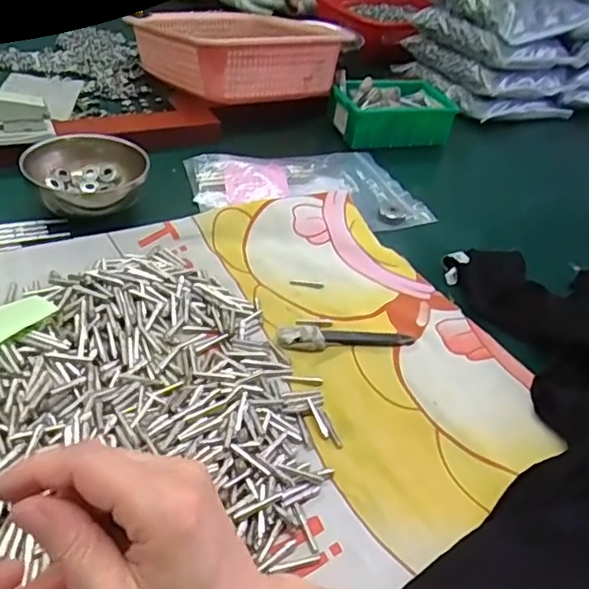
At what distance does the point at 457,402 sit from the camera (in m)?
0.42

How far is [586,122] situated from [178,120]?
601 millimetres

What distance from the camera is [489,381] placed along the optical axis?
1.463 feet

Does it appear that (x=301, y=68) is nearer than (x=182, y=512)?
No

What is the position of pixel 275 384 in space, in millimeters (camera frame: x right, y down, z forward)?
(-13, 63, 415)

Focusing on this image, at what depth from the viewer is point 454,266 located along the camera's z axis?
539 mm

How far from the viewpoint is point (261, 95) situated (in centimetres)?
67.6

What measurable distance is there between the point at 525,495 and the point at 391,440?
0.09 metres

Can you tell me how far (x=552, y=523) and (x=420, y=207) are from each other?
1.208 ft

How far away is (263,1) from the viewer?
1.00 meters

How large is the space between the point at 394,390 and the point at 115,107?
520 mm

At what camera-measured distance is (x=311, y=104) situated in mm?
766

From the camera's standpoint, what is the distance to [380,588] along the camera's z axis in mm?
316

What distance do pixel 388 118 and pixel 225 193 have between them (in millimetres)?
232

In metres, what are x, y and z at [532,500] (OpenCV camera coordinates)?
(0.140, 0.121, 0.352)

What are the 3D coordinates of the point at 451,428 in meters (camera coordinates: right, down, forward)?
(0.105, 0.089, 0.399)

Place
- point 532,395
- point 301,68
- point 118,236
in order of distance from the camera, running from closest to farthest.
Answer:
point 532,395
point 118,236
point 301,68

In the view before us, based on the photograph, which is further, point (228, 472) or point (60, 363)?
point (60, 363)

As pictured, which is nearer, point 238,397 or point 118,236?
point 238,397

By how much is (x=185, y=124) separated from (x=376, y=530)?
49.5 cm

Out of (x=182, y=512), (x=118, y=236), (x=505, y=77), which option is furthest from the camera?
(x=505, y=77)

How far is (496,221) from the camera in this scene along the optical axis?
34.48 inches

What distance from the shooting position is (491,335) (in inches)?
18.90
